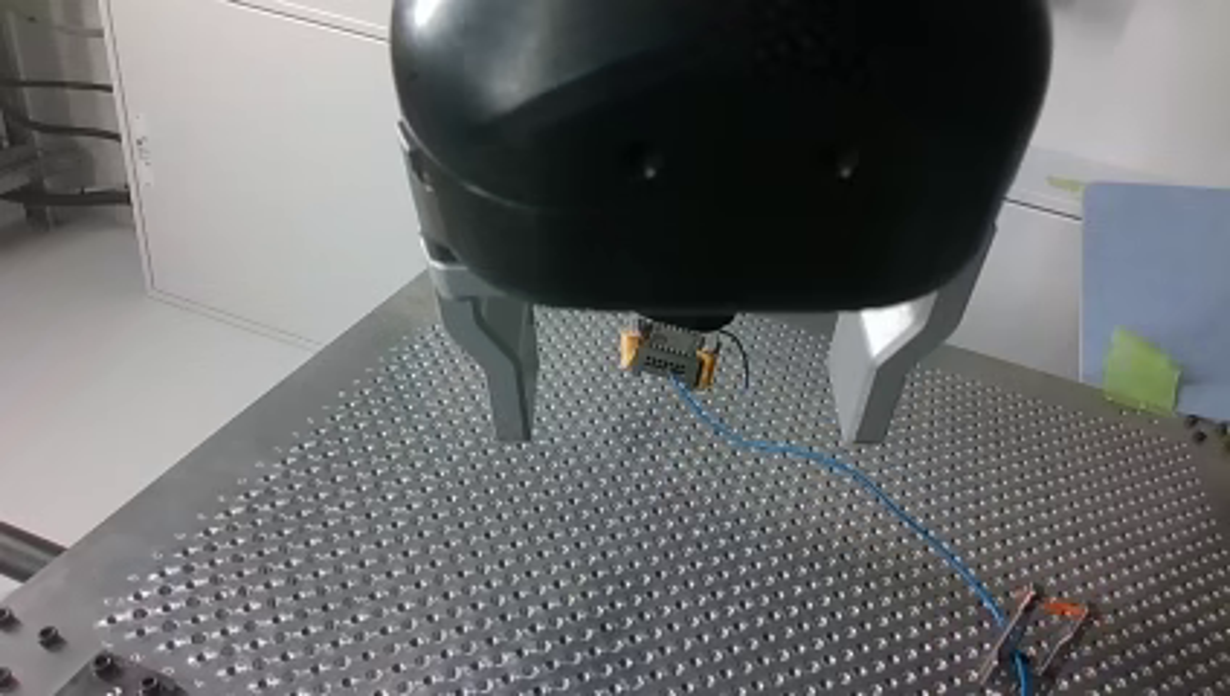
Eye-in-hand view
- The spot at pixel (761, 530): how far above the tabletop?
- About 0 mm.
